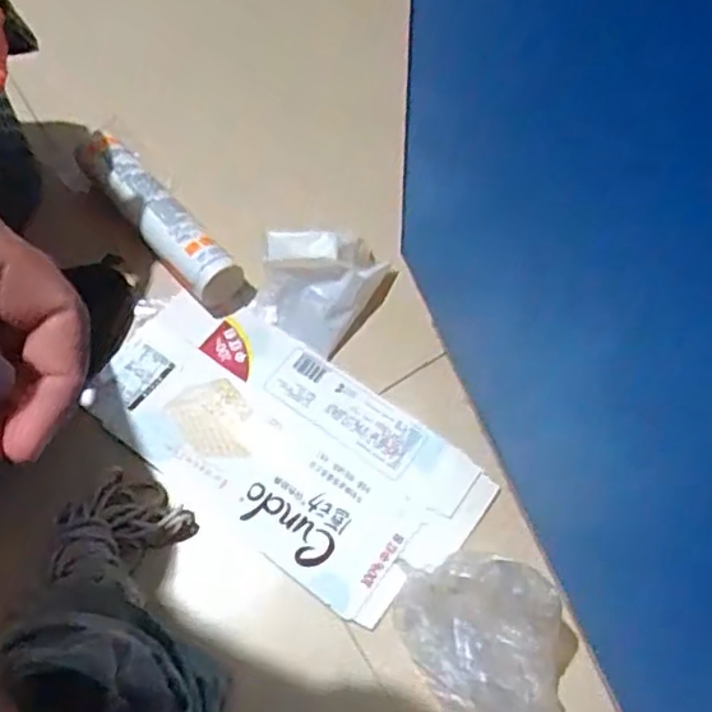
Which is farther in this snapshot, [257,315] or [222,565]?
[257,315]

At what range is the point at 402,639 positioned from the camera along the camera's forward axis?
527 millimetres

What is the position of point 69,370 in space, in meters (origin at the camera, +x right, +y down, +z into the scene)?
(-0.087, 0.004, 0.221)

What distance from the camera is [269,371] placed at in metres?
0.656

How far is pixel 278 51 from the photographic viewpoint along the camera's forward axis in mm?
608

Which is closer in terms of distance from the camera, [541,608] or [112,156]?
[541,608]

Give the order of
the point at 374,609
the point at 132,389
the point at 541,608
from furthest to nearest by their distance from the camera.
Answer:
the point at 132,389
the point at 374,609
the point at 541,608

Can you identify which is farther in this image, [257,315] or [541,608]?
[257,315]

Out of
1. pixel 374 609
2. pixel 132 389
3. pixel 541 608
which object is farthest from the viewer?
pixel 132 389

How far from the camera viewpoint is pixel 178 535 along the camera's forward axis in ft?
1.908

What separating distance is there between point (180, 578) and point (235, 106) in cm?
44.2

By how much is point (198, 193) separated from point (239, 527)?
0.408 metres

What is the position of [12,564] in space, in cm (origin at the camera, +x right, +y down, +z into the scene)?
(-27.4, 16.6, 57.7)

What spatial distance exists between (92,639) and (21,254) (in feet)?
1.018

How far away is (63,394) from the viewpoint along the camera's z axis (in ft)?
0.716

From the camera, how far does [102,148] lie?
2.334 feet

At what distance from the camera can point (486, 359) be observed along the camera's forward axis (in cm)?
59.0

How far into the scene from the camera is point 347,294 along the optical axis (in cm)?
65.0

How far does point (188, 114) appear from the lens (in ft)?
2.449

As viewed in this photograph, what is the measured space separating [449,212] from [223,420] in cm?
27.2

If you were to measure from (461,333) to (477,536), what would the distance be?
0.533ft

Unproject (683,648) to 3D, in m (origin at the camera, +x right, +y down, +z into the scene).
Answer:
(0.252, 0.225, 0.557)

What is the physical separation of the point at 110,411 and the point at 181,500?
4.45 inches
